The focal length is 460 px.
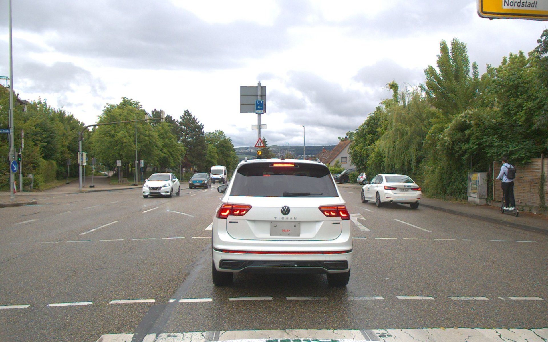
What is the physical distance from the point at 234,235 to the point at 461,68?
2108cm

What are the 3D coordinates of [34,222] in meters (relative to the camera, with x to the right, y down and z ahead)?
(-8.15, 1.72, 15.42)

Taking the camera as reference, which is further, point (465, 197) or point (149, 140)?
point (149, 140)

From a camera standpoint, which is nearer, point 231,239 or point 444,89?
point 231,239

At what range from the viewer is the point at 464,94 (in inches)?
935

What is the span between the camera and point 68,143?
5933 cm

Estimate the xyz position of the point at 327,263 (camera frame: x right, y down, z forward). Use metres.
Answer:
(0.57, 1.05, 5.32)

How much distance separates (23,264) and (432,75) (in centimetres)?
2120

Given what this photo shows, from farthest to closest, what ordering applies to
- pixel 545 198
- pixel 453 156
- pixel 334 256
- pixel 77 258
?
1. pixel 453 156
2. pixel 545 198
3. pixel 77 258
4. pixel 334 256

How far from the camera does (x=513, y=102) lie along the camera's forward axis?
17.6 meters

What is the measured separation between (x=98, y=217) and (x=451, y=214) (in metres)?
13.0

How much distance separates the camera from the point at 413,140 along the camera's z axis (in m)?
32.4

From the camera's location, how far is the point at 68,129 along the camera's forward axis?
62281 millimetres

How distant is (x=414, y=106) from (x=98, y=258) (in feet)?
93.1

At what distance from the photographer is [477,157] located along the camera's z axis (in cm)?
2094

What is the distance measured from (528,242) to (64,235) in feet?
36.6

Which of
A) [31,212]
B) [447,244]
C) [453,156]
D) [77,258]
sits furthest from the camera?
[453,156]

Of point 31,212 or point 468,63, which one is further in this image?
point 468,63

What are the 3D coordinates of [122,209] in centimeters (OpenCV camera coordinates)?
(-662, 166, 1955)

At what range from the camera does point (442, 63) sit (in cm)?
2365

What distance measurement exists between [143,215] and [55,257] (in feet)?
26.4

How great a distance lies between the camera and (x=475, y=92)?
23.8 meters

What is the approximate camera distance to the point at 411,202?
19354mm
